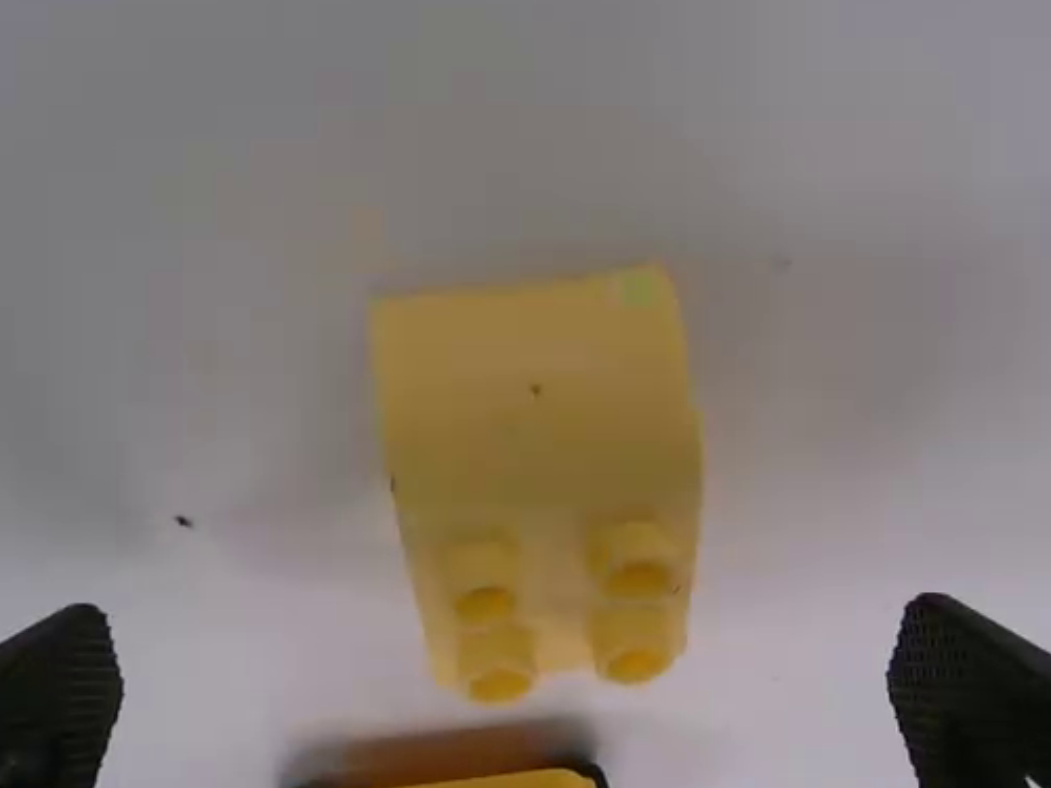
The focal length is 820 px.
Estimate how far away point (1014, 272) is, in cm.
10.0
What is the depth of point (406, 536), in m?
0.082
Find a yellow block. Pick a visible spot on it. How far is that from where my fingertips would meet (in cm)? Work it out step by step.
Where the fingertips would meet: pixel (507, 646), depth ≈ 9.5 cm
Yellow block: pixel (534, 402), depth ≈ 8.1 cm
Ahead = object depth - fingertip depth = 8.1 - 9.5 = -1.4 cm
Right of the fingertips ≈ 0.3 cm
Down from the fingertips ≈ -2.9 cm
Distance = √(ahead² + right² + down²) = √((-1.4)² + 0.3² + (-2.9)²) = 3.2 cm
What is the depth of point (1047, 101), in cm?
8.6
